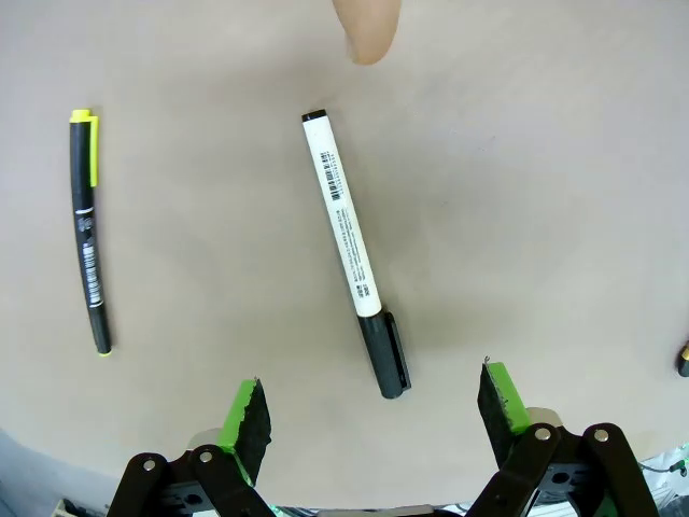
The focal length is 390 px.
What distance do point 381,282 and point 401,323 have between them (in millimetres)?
23

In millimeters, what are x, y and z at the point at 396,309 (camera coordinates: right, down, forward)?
(25, 22, 177)

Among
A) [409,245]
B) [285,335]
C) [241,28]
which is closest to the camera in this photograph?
[241,28]

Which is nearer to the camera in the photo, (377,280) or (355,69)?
(355,69)

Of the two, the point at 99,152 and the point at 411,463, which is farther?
the point at 411,463

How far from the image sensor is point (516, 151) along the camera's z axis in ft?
0.48

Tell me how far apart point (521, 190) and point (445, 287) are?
0.180ft

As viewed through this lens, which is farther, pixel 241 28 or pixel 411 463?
pixel 411 463

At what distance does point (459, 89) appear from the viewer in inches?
5.46

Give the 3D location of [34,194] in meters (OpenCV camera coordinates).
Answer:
(-0.165, -0.036, 0.160)

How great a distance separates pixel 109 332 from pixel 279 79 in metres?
0.16

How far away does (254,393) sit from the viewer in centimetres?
12.6

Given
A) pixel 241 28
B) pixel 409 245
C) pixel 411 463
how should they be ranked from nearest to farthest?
pixel 241 28 → pixel 409 245 → pixel 411 463

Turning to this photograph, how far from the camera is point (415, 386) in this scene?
0.19 meters

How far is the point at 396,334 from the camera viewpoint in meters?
0.17

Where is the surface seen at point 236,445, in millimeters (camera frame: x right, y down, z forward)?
(-30, 52, 101)

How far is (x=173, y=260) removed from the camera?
17.1cm

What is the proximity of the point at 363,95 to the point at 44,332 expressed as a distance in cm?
23.3

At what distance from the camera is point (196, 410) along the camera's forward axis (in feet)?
0.69

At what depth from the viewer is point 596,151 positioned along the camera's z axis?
144 millimetres

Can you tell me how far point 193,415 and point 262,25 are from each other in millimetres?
209

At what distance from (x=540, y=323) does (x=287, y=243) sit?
0.13 m

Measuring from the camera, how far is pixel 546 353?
0.606 feet
